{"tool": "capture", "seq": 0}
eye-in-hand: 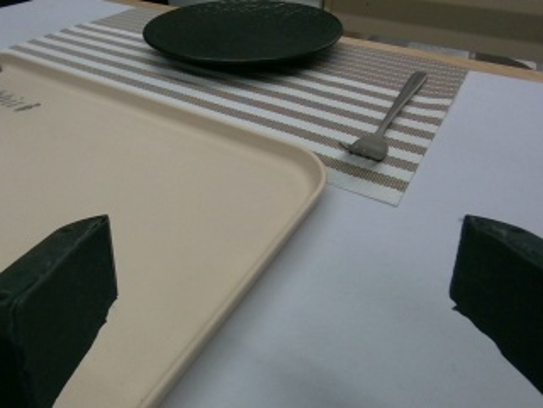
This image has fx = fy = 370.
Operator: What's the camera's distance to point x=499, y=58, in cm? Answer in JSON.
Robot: {"result_cm": 125.2}
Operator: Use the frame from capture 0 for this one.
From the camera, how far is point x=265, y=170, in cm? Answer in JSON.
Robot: {"result_cm": 23.1}
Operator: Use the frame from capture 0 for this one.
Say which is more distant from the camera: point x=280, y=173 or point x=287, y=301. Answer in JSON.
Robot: {"result": "point x=280, y=173"}
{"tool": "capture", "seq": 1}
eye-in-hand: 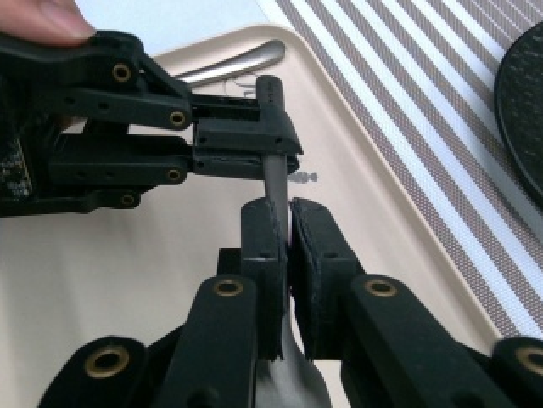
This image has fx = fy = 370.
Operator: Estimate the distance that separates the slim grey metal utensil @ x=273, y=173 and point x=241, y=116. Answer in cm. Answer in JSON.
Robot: {"result_cm": 2.9}
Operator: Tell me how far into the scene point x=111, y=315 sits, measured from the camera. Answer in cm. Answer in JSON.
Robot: {"result_cm": 19.8}
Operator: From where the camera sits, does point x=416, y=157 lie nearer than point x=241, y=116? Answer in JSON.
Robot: {"result": false}
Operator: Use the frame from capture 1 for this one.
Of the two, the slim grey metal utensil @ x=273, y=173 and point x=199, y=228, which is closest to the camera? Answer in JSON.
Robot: {"result": "slim grey metal utensil @ x=273, y=173"}
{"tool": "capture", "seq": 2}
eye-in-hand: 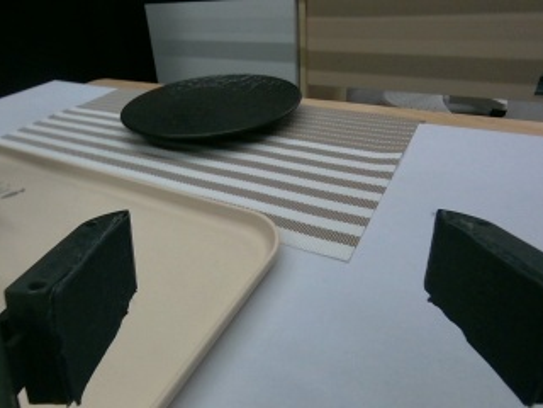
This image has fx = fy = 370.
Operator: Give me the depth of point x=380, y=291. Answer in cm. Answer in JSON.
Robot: {"result_cm": 20.8}
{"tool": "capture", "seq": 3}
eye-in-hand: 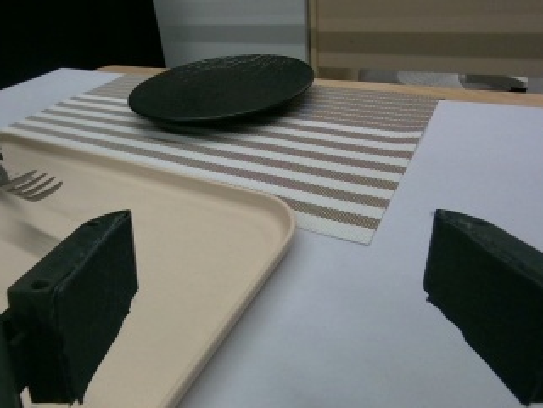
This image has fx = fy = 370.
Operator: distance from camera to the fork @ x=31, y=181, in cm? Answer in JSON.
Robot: {"result_cm": 30.7}
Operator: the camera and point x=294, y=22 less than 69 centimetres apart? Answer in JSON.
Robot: {"result": false}
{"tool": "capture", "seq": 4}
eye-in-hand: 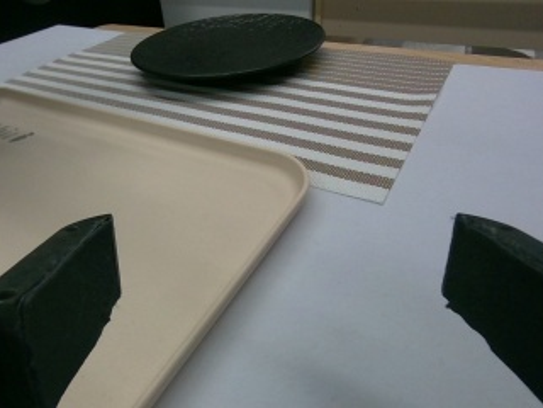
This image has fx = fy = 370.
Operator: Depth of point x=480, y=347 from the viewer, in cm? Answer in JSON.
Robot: {"result_cm": 14.7}
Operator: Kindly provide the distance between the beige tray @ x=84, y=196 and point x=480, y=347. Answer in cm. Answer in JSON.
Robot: {"result_cm": 22.5}
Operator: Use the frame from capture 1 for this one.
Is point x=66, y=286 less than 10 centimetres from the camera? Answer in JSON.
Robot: {"result": false}
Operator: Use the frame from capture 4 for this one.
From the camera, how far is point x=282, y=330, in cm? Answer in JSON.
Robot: {"result_cm": 15.5}
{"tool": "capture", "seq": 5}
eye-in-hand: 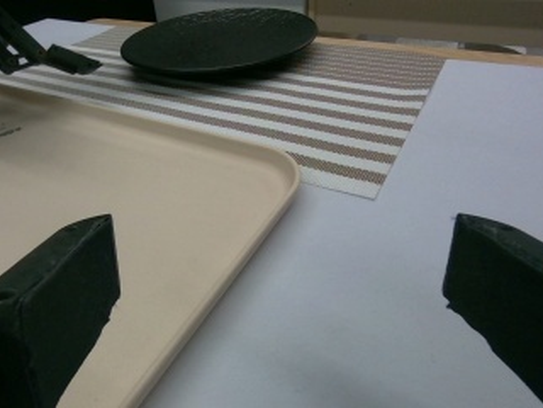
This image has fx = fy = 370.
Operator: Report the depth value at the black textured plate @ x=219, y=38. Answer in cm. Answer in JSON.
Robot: {"result_cm": 42.0}
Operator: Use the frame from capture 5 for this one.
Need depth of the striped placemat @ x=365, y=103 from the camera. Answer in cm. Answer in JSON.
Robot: {"result_cm": 29.9}
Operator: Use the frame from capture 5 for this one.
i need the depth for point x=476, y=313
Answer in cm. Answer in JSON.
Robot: {"result_cm": 8.6}
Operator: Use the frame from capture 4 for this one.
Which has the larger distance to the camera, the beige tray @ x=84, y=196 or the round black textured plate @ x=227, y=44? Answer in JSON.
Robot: {"result": "round black textured plate"}
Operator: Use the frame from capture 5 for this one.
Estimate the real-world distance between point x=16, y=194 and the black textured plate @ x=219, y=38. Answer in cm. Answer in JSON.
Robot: {"result_cm": 28.8}
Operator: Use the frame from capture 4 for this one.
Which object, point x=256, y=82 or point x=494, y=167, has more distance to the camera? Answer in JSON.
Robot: {"result": "point x=256, y=82"}
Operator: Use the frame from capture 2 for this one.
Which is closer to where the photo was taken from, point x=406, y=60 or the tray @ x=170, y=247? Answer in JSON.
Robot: {"result": "tray @ x=170, y=247"}
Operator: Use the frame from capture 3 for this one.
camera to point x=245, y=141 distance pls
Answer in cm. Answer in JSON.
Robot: {"result_cm": 33.6}
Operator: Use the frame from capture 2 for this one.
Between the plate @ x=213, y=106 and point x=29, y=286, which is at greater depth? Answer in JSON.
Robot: {"result": "plate @ x=213, y=106"}
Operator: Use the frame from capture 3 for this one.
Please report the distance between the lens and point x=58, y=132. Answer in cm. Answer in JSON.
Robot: {"result_cm": 39.8}
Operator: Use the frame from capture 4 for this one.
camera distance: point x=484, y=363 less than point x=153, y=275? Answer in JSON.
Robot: {"result": true}
